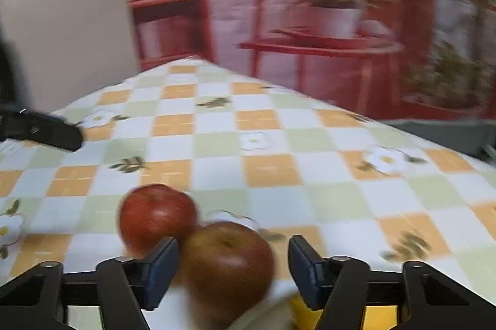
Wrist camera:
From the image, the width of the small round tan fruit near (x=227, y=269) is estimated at 6 cm.
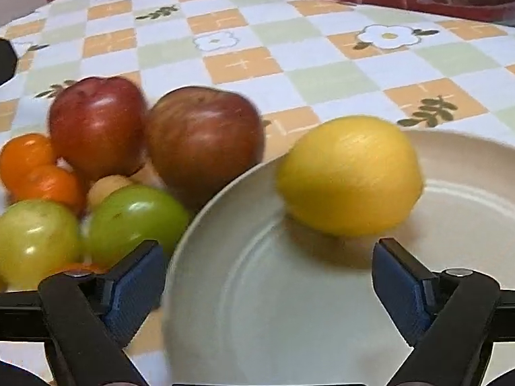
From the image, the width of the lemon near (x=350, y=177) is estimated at 6 cm.
